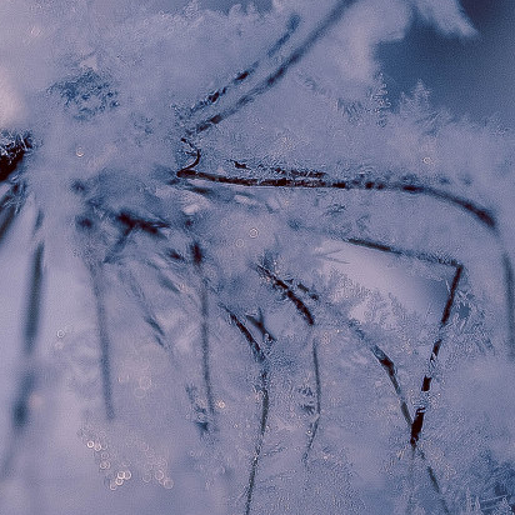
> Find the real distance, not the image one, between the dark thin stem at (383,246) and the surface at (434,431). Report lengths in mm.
They're about 11 millimeters apart.
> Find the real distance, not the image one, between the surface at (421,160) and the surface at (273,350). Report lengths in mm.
They're about 12 millimeters apart.
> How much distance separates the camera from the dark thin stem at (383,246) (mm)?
I'd estimate 38 millimeters.
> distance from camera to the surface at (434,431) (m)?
0.040 meters or so.
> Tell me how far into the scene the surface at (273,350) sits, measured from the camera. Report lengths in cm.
I'd say 3.9 centimeters.
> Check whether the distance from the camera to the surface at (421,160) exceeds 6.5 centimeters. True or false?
False
